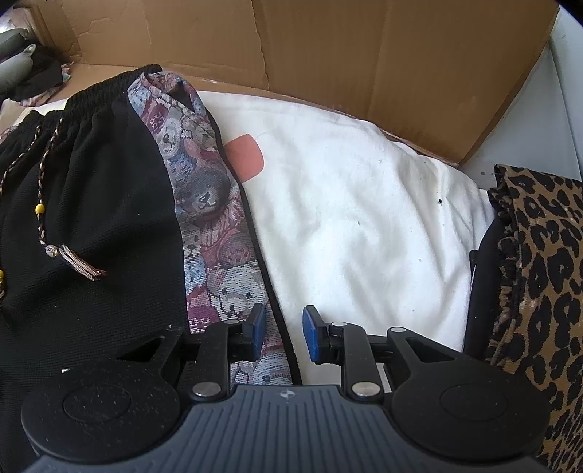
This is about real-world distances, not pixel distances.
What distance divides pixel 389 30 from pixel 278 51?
0.389 feet

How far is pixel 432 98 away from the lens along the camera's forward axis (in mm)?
184

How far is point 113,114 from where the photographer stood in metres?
0.21

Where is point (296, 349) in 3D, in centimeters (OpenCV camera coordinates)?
(0.4, 6.2, 15.3)

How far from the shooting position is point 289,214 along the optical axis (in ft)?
0.62

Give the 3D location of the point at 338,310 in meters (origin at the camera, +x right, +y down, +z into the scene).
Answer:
(0.031, 0.039, 0.162)

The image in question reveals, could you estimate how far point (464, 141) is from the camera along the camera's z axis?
203 mm

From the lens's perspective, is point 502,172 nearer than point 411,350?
No

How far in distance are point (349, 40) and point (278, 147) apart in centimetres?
11.5

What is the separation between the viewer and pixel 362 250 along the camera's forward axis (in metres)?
0.18

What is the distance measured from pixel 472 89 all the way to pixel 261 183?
0.19 m

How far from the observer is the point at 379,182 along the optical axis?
0.622 feet

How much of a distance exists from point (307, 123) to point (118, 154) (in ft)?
0.57

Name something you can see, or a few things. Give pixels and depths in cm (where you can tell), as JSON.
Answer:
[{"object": "tassel", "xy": [73, 260], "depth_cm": 14.8}, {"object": "white sheet", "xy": [346, 200], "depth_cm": 18.9}, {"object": "leopard-print garment", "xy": [539, 273]}]

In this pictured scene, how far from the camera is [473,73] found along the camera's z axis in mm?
136

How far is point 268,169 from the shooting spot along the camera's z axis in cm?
20.7

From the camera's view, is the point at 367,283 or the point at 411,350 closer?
the point at 411,350

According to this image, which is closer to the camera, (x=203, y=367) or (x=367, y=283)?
(x=203, y=367)
